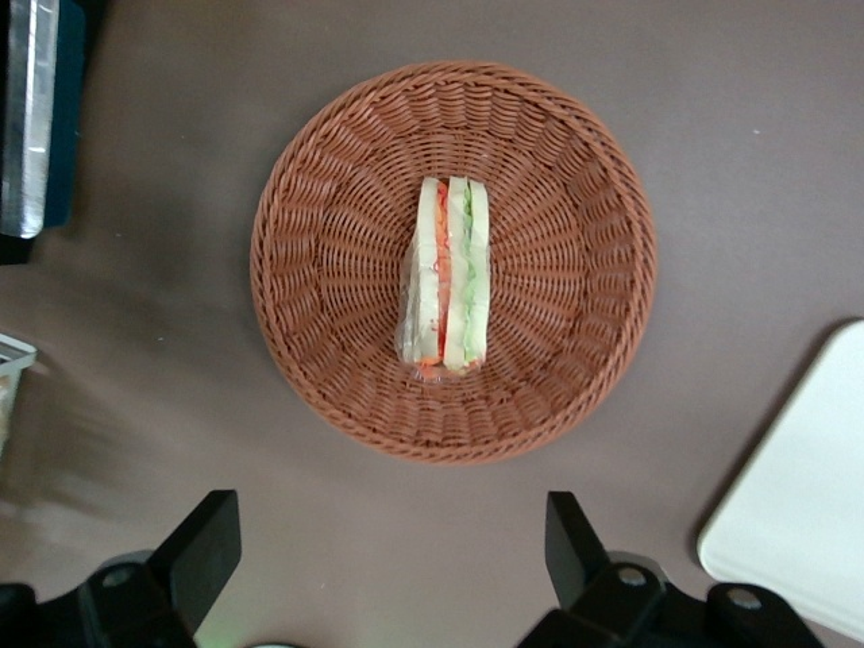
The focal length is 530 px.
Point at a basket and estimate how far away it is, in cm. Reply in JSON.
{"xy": [311, 201], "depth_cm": 39.9}
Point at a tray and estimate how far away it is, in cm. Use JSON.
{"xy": [810, 515], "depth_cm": 46.8}
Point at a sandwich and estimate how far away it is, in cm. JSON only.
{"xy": [446, 276], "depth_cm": 34.4}
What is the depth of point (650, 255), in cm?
37.0
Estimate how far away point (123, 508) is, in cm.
49.7
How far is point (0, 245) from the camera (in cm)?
37.3
